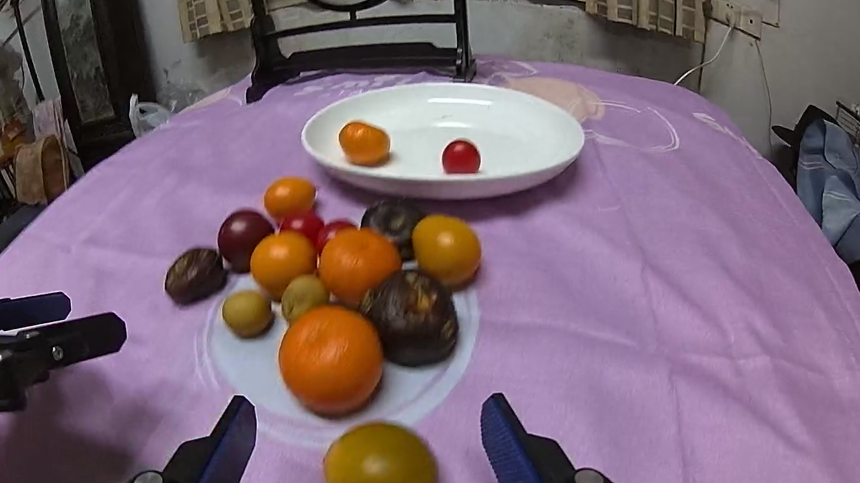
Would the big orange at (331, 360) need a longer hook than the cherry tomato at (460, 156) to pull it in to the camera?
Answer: No
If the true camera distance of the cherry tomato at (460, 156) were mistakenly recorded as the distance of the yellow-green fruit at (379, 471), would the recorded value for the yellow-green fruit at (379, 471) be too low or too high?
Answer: Too high
